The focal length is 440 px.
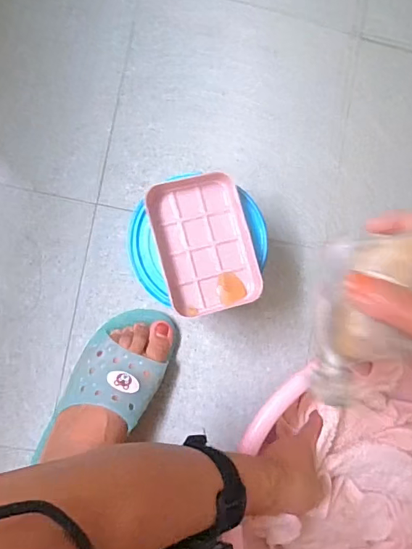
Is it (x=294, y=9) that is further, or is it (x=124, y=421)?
(x=294, y=9)

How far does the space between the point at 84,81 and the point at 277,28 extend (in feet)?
0.841

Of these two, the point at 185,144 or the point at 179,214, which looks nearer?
the point at 179,214

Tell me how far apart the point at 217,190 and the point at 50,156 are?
0.229m

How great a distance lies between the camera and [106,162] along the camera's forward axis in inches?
21.29

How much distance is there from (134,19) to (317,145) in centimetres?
28.0

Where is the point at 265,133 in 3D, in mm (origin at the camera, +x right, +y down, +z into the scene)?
(77, -181, 569)

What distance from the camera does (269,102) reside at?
1.865 feet

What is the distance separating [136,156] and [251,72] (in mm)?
184

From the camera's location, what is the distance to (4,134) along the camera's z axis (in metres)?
0.526

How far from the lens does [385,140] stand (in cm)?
59.7

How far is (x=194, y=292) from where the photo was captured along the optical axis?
419 mm

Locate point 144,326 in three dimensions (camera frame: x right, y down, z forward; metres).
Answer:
(-0.072, 0.061, 0.524)

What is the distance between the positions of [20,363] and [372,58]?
0.597 metres

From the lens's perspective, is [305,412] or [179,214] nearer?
[179,214]

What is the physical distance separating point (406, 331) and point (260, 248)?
0.697 ft

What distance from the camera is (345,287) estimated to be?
253mm

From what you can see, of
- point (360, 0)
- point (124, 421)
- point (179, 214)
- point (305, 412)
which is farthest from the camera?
point (360, 0)

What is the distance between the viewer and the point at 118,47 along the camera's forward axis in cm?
54.7

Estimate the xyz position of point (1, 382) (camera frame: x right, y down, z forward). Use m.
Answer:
(-0.240, 0.127, 0.525)

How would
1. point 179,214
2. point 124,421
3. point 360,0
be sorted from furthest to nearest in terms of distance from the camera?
1. point 360,0
2. point 124,421
3. point 179,214

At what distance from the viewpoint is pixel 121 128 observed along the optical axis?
54.4cm

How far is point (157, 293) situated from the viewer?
426mm
